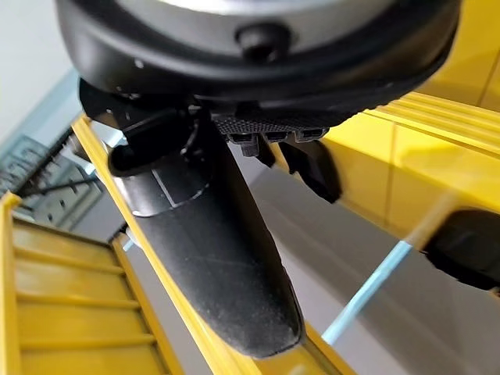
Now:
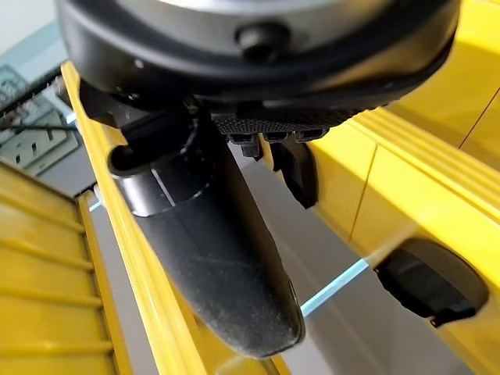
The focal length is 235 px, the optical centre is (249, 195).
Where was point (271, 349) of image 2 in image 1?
on the gripper
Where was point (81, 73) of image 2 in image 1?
on the gripper
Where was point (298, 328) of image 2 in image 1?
on the gripper
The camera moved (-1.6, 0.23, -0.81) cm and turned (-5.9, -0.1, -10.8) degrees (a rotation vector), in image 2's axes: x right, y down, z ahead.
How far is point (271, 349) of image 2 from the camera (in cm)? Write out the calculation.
Match in image 1: it moves with the camera, so can't triangulate
Depth ≈ 7.9 cm
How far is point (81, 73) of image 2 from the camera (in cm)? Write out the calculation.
Match in image 1: it moves with the camera, so can't triangulate
Depth ≈ 5.9 cm
